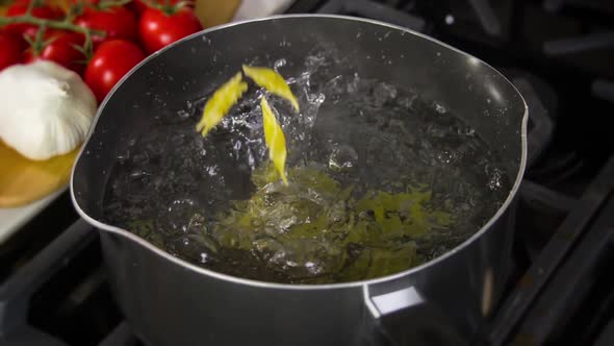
### When you look at this picture and think about how far things are from the camera, which would you say is nearer, the pot rim or the yellow pasta piece located at <274, 140>?
The pot rim, it seems.

### When you look at this picture and think about how far things are from the camera, which would you say is nearer, the red tomato located at <165, 27> or the spot at pixel <426, 116>?
The spot at pixel <426, 116>, it seems.

### When you look at this picture and think about how far things are from the camera, which would you say is nearer, the spot at pixel <445, 285> or the cherry tomato located at <110, 65>?
The spot at pixel <445, 285>, it seems.

### Would you say the spot at pixel <361, 55> sits under 80 cm away from the camera?
Yes.

### Distance of the spot at pixel <302, 190> from the lens, in cm?
Looks like 43.3 cm.

